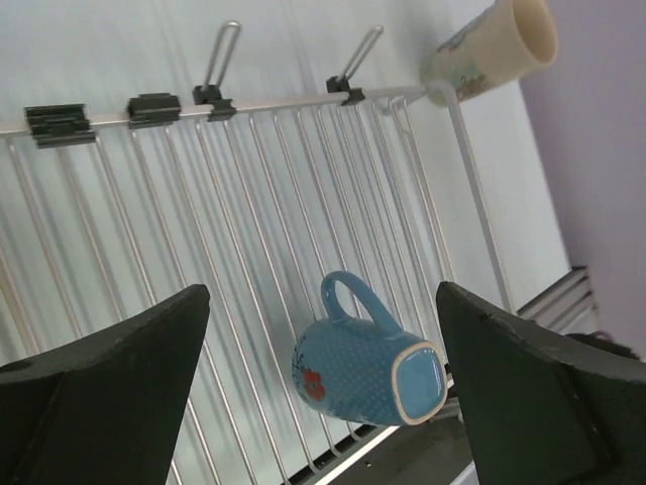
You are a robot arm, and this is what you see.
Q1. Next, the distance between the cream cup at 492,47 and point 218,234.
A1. 35.8 centimeters

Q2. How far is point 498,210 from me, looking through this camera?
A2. 58.7 centimeters

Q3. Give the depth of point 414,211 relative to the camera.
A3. 48.7 centimeters

